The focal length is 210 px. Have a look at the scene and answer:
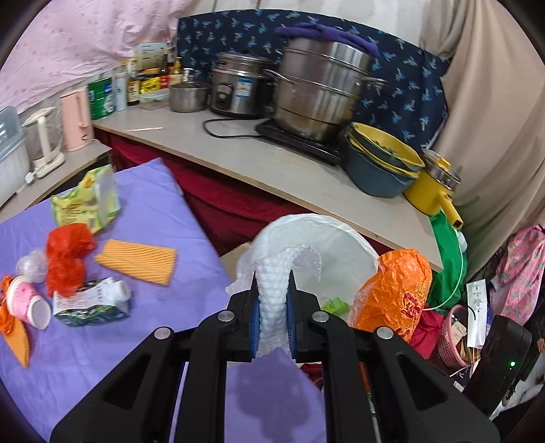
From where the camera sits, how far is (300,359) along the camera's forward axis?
6.4cm

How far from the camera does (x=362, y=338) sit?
0.216ft

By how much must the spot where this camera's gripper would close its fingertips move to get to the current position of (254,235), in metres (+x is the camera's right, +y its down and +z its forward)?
(-0.060, 0.011, 0.532)

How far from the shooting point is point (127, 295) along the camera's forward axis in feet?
0.706

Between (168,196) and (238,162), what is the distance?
0.616 ft

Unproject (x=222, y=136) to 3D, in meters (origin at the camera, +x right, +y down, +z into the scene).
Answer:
(-0.152, -0.256, 0.582)

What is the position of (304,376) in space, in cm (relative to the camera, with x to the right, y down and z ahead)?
(4.2, 21.1, 22.8)

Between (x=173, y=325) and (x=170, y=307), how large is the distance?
0.029 m

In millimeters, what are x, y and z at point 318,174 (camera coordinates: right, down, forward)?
(119, -123, 536)

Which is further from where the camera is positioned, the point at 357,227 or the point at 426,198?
the point at 426,198

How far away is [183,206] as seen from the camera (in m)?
0.397

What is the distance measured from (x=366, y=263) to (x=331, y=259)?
0.086m

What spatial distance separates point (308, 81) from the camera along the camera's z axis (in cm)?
45.5

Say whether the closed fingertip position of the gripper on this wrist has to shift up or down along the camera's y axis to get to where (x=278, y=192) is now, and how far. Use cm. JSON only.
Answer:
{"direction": "up", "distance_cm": 9.6}

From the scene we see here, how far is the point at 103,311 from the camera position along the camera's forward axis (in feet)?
0.592

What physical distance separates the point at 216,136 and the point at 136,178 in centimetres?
26.7

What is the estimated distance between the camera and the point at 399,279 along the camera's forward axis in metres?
0.153

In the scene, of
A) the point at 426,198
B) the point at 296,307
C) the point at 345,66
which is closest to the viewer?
the point at 296,307

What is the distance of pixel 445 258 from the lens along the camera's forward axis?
491 millimetres

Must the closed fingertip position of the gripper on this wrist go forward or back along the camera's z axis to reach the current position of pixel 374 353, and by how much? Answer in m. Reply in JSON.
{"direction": "back", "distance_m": 0.074}

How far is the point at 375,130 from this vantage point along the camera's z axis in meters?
0.564

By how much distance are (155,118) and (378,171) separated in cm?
78.1

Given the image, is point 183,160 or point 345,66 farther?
point 183,160

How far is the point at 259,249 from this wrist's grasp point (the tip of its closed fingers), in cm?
17.7

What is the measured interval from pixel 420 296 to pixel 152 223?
0.416 metres

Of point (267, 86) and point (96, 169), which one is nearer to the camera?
point (96, 169)

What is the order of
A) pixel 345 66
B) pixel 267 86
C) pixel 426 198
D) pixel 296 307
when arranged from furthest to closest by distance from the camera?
1. pixel 267 86
2. pixel 426 198
3. pixel 345 66
4. pixel 296 307
